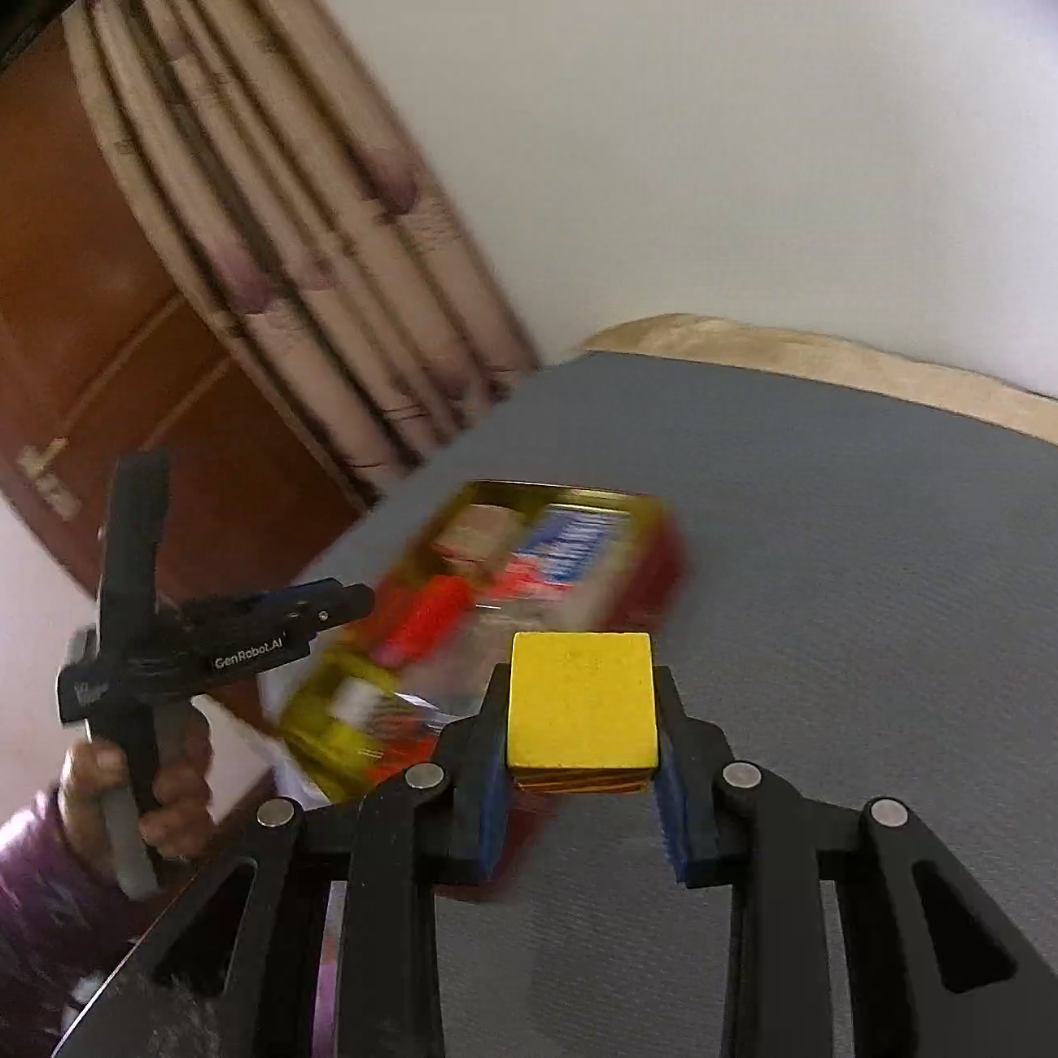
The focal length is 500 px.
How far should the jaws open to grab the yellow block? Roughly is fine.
I'd estimate 29mm.

